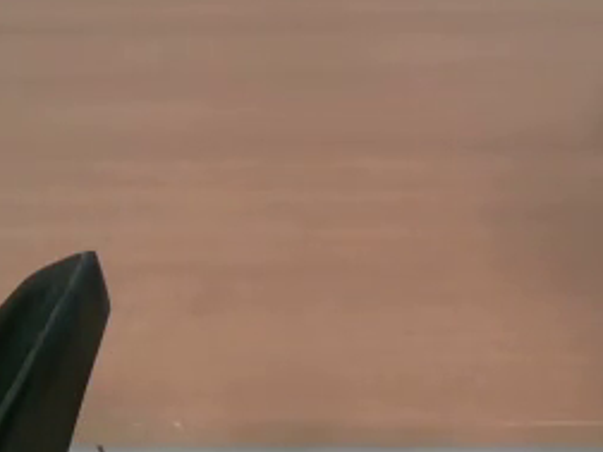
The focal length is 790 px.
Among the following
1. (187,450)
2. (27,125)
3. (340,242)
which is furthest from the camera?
(27,125)

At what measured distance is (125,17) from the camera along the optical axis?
2.579 ft

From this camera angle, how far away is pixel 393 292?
0.45m

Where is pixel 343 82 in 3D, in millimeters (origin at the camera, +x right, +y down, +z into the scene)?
(35, -118, 659)

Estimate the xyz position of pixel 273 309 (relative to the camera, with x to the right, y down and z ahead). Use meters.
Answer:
(-0.016, 0.048, 0.443)

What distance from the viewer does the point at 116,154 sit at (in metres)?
0.59

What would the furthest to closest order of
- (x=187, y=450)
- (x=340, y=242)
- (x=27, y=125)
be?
(x=27, y=125)
(x=340, y=242)
(x=187, y=450)

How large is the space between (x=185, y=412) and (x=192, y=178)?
0.21m

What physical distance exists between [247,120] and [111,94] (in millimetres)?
126

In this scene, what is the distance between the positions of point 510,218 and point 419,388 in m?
0.16

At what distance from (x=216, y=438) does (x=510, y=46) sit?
479 millimetres

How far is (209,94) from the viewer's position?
2.144ft

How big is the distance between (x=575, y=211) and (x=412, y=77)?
0.21m

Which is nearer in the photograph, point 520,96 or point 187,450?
point 187,450

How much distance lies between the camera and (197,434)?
0.37 meters

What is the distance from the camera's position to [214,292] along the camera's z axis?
457 millimetres

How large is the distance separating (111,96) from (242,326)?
30.1 cm

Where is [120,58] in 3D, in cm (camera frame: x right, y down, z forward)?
(-15.9, -14.7, 71.4)

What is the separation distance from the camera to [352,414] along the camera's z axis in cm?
37.9

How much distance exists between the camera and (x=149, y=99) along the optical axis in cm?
65.0

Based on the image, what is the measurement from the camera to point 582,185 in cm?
52.8

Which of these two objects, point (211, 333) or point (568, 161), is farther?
point (568, 161)

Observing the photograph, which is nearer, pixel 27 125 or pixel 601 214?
pixel 601 214
